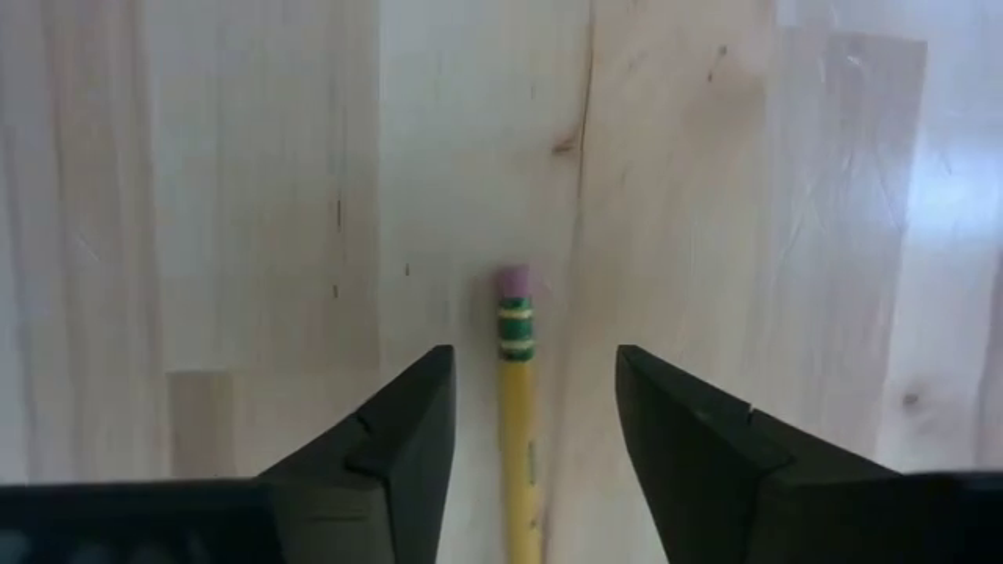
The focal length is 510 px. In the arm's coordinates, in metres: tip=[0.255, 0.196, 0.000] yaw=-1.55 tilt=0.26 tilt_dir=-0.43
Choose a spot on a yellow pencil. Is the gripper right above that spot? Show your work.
Yellow pencil: pixel (517, 439)
Going straight down, the gripper lands at: (538, 354)
Error right in the image ≈ -0.004 m
Error up in the image ≈ -0.020 m
Image right, in the arm's axes = (cos(yaw), sin(yaw)) = (cos(-1.55), sin(-1.55)) = (0.021, -1.000)
Image up, in the arm's axes = (-sin(yaw), cos(yaw)) = (1.000, 0.021)
Move = error right * image right + error up * image up = -0.004 * (0.021, -1.000) + (-0.020) * (1.000, 0.021) = (-0.020, 0.004) m
New position = tip + move = (0.255, 0.196) + (-0.020, 0.004) = (0.235, 0.200) m
Distance to move = sqrt((-0.020)^2 + 0.004^2) = 0.02040 m
Lined up (within 0.02 m)? 0.02040 >= 0.02, so no
